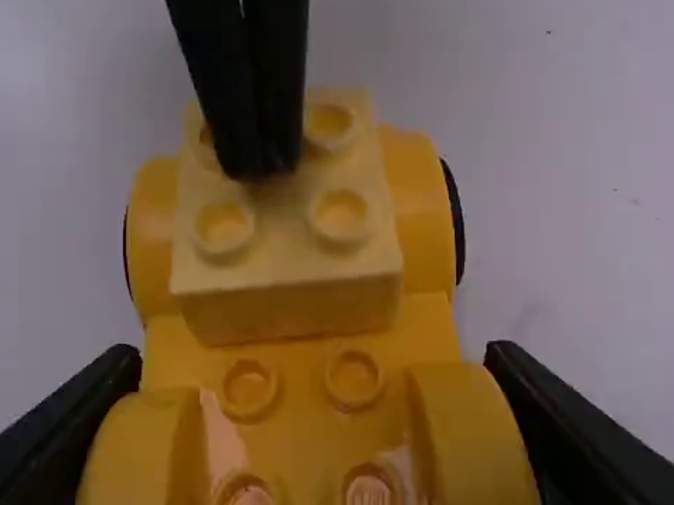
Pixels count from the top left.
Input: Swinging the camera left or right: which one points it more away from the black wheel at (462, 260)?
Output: left
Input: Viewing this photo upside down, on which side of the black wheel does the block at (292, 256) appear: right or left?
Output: right
